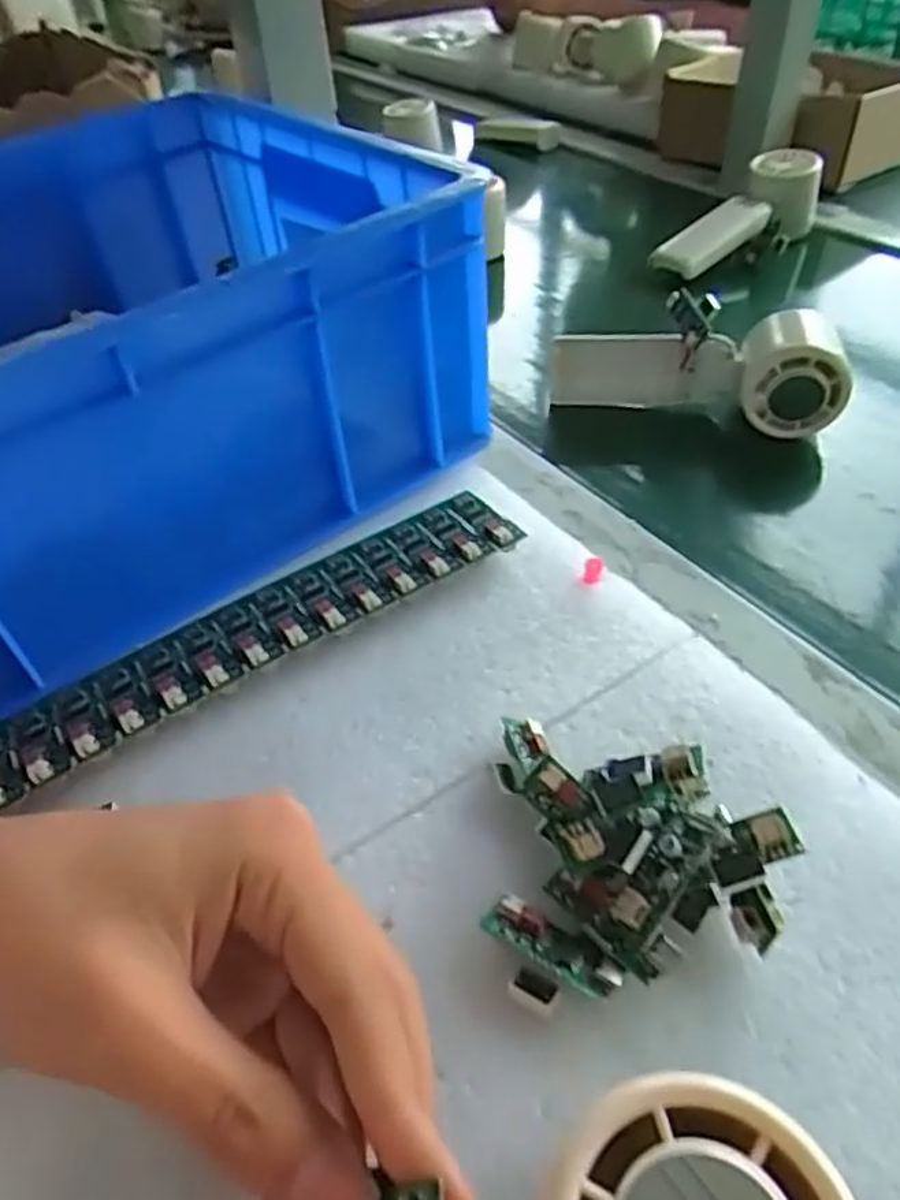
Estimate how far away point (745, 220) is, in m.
0.605
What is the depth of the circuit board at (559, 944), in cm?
21.8
